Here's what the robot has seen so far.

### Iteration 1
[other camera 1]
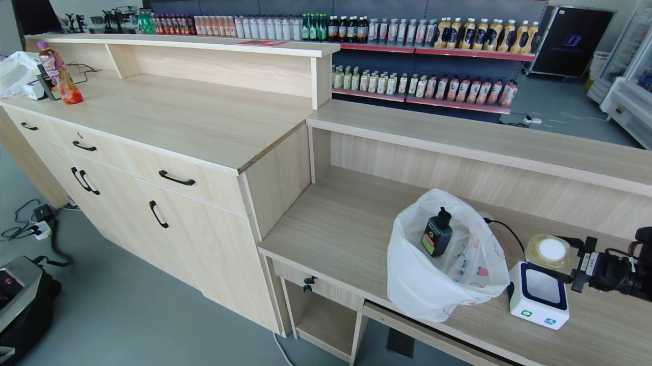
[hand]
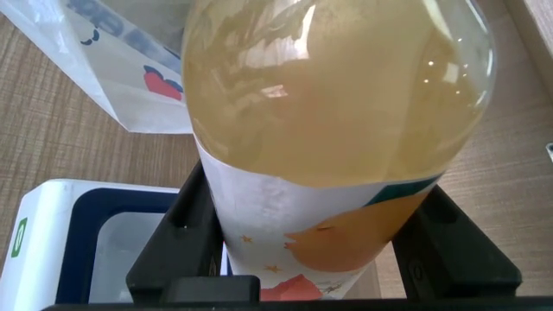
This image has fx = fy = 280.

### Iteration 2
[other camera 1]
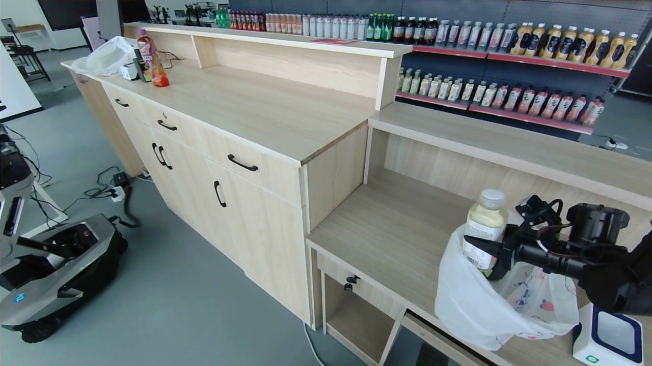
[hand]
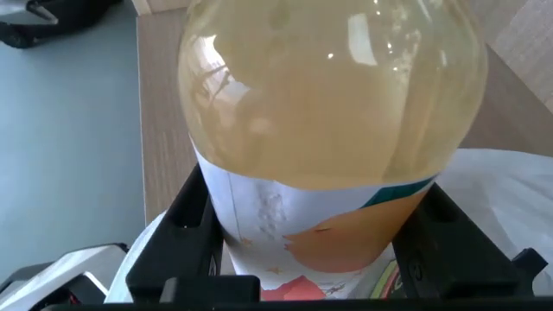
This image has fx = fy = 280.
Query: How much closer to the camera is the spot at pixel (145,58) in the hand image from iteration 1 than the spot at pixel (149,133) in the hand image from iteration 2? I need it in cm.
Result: 10.2
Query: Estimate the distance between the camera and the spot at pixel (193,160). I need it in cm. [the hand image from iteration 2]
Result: 28.0
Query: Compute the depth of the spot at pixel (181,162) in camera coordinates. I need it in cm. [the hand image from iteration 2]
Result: 27.7
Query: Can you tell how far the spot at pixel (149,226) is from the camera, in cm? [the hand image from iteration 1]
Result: 18.9
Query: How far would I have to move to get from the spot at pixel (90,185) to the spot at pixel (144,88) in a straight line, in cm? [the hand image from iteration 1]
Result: 6.6
